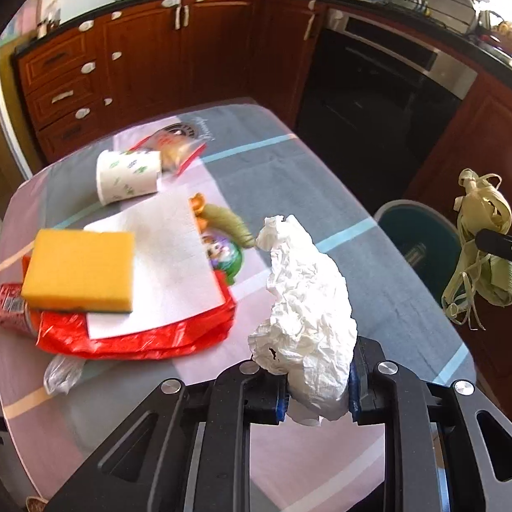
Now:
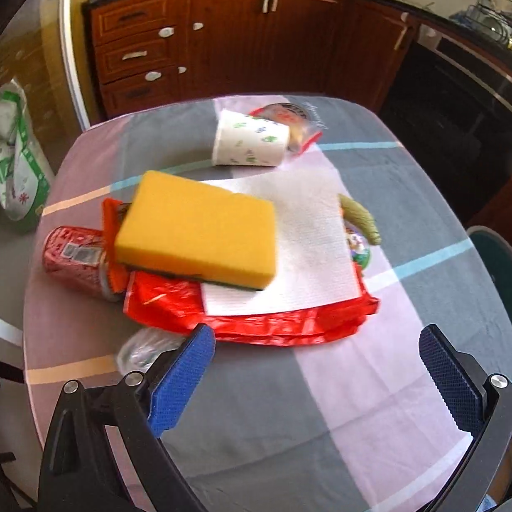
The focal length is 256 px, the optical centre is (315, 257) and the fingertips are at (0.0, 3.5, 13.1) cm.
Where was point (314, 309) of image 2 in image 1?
[183, 321]
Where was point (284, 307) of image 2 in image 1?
[155, 323]
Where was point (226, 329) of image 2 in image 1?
[106, 348]
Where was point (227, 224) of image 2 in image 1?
[93, 261]
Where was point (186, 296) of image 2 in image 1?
[78, 326]
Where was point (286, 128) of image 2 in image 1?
[156, 155]
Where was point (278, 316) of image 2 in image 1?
[151, 332]
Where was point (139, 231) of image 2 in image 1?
[36, 280]
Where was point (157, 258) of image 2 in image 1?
[48, 299]
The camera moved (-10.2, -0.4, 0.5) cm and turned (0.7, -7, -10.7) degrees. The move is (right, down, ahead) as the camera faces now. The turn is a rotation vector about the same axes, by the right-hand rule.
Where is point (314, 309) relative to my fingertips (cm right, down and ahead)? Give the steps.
In image 1: (183, 321)
Lens distortion: too large to triangulate
Estimated depth ~ 21.3 cm
Right of the camera = (x - centre x) * depth / focal length = (314 - 315) * 21.3 / 256 = -0.1 cm
Down from the camera = (y - centre y) * depth / focal length = (309 - 257) * 21.3 / 256 = 4.3 cm
Offset = (right, down, depth) - fingertips = (-0.1, 4.3, 21.3) - (0.0, 3.5, 13.1) = (-0.1, 0.8, 8.2) cm
Would the fingertips close on that exact spot? no
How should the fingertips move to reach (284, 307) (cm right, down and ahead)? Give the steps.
In image 1: (155, 323)
Lens distortion: too large to triangulate
Estimated depth ~ 20.0 cm
Right of the camera = (x - centre x) * depth / focal length = (284 - 315) * 20.0 / 256 = -2.4 cm
Down from the camera = (y - centre y) * depth / focal length = (307 - 257) * 20.0 / 256 = 3.9 cm
Offset = (right, down, depth) - fingertips = (-2.4, 3.9, 20.0) - (0.0, 3.5, 13.1) = (-2.4, 0.4, 6.9) cm
Would the fingertips close on that exact spot? no
